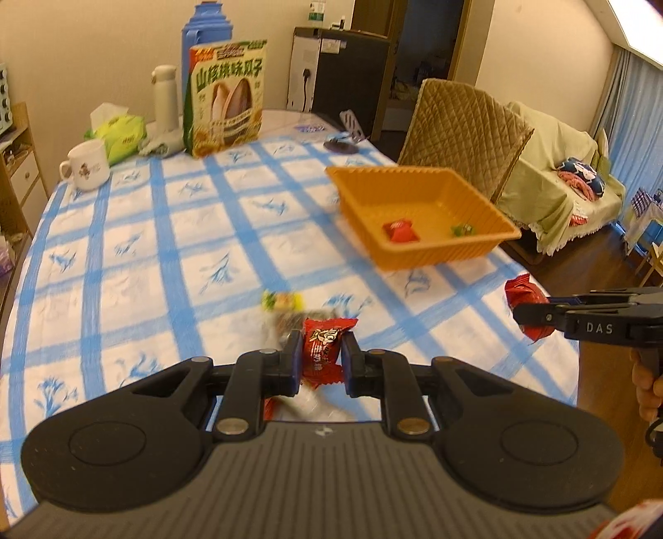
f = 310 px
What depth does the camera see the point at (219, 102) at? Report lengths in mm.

The point at (219, 102) sits about 555 mm away.

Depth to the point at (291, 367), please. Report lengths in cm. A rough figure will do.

It's 10 cm away.

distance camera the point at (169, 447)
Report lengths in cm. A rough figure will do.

5 cm or so.

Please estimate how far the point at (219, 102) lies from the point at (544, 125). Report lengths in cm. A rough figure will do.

Somewhere around 251 cm.

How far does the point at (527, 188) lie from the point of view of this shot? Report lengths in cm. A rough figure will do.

Depth: 164 cm.

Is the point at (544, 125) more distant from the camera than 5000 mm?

no

